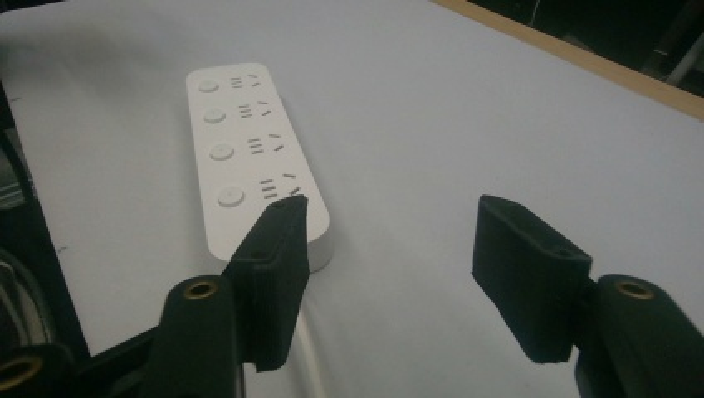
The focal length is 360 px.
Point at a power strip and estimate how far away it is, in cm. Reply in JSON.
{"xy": [249, 150], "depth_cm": 24.2}
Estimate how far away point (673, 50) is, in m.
1.374
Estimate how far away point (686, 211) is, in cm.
27.1
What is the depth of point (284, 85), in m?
0.357
